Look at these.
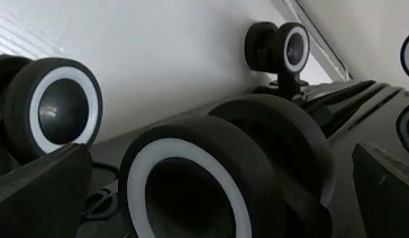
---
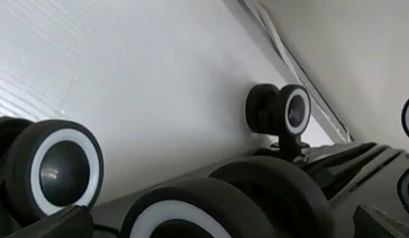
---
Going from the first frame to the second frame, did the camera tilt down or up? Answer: up
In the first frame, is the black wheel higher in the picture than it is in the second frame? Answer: yes
